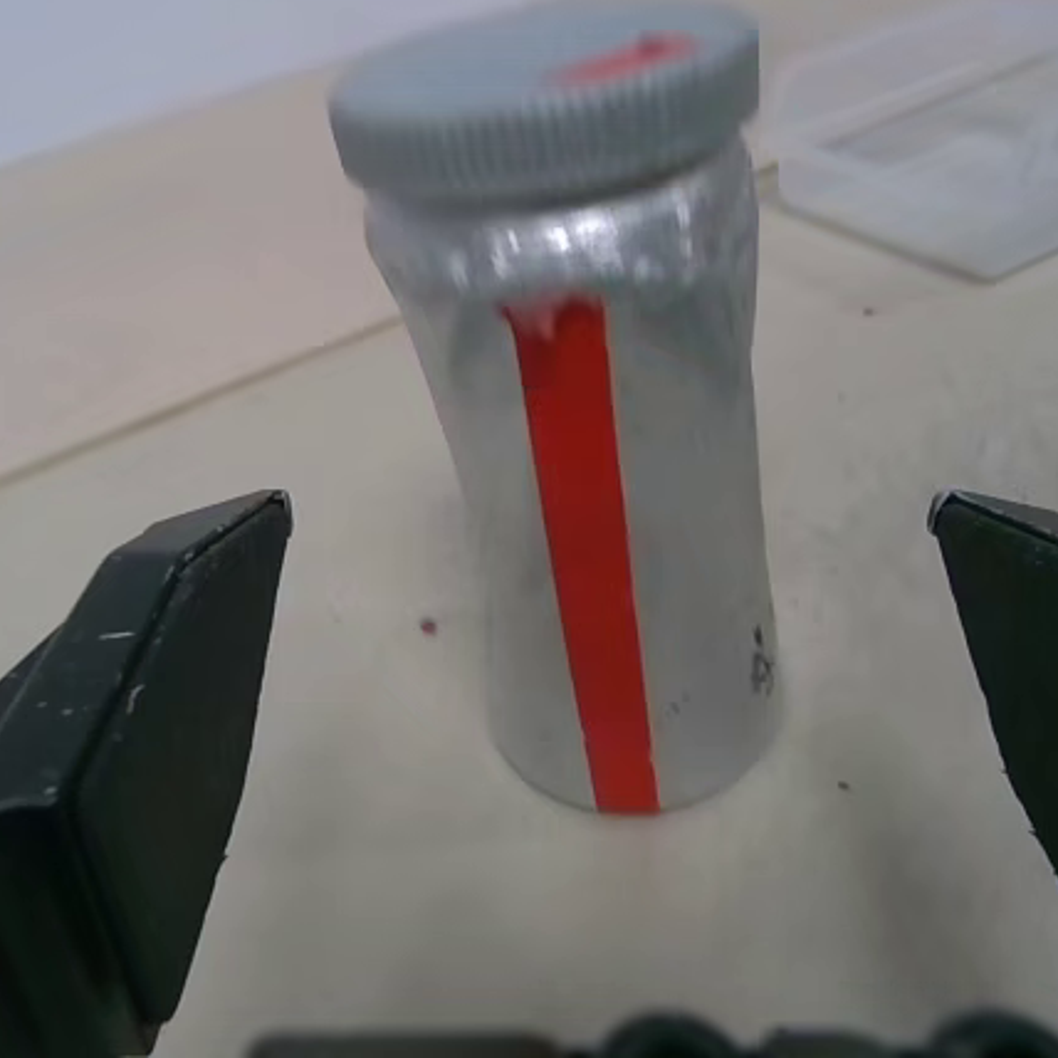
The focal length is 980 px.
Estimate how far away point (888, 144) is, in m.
0.348
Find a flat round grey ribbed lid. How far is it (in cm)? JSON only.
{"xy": [547, 97], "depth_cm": 9.6}
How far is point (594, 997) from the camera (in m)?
0.129
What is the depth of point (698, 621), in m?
0.134
